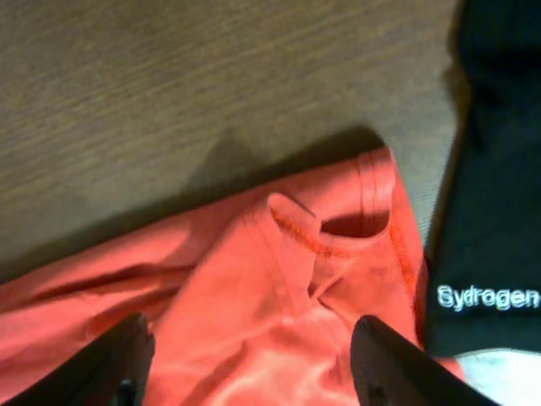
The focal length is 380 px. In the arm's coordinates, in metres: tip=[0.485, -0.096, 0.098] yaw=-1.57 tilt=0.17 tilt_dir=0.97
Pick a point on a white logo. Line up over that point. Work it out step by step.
White logo: pixel (504, 298)
Where the gripper would land: (275, 215)
Offset right in the picture ~ 0.114 m
Offset up in the picture ~ -0.046 m
Picture right, in the arm's axes = (cos(yaw), sin(yaw)) = (cos(-1.57), sin(-1.57)) = (0.001, -1.000)
Picture up, in the arm's axes = (-sin(yaw), cos(yaw)) = (1.000, 0.001)
Move = offset right * picture right + offset up * picture up = 0.114 * (0.001, -1.000) + (-0.046) * (1.000, 0.001) = (-0.046, -0.114) m
New position = tip + move = (0.485, -0.096) + (-0.046, -0.114) = (0.439, -0.210) m
Length of the move = sqrt((-0.046)**2 + (-0.114)**2) = 0.123 m
Already lined up (within 0.02 m)? 0.123 >= 0.02, so no
